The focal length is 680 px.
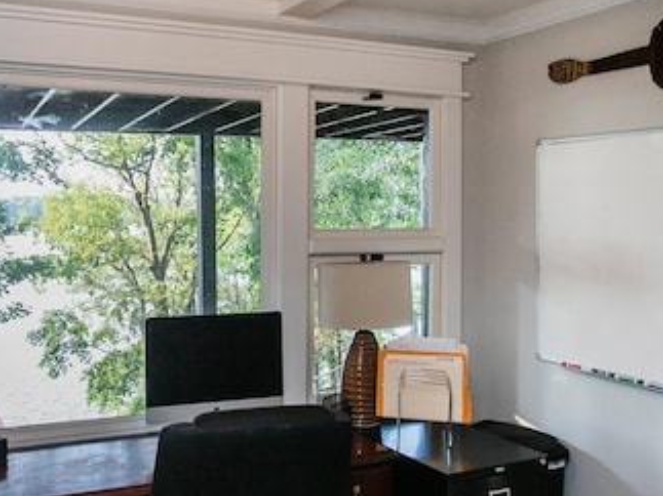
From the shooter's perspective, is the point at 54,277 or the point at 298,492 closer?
the point at 298,492

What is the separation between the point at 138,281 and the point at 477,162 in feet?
5.43

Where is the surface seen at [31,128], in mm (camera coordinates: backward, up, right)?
(-2435, 448, -1117)

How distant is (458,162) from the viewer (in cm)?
323

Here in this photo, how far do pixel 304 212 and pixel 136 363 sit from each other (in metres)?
0.93

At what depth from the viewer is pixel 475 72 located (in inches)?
129

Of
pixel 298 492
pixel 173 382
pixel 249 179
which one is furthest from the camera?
pixel 249 179

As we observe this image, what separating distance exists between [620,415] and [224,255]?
1619 millimetres

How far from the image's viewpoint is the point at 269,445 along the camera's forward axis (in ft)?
5.04

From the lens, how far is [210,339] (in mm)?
2463

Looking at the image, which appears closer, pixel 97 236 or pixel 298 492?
pixel 298 492

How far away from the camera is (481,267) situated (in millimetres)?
3281

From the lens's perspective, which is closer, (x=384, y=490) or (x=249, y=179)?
(x=384, y=490)

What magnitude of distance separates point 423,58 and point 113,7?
1.40 m

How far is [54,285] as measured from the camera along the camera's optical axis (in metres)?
2.48

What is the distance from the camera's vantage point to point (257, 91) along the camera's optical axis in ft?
9.24

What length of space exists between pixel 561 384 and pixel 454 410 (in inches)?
26.1

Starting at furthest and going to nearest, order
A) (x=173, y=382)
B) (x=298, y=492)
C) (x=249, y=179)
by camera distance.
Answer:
(x=249, y=179) > (x=173, y=382) > (x=298, y=492)

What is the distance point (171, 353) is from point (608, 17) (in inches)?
80.7

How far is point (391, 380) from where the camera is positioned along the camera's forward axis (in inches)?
98.9

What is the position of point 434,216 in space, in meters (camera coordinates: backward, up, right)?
(-3.21, 0.15, 0.46)

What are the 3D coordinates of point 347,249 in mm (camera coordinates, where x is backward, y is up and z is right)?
(-3003, -4, 61)

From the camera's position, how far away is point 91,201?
2.55 metres
